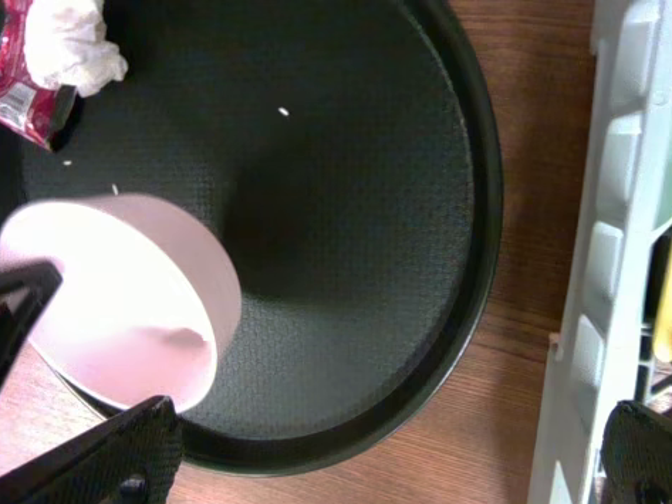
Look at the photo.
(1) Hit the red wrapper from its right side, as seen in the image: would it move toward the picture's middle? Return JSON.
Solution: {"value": "no"}
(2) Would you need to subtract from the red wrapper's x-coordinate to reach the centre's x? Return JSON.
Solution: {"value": "no"}
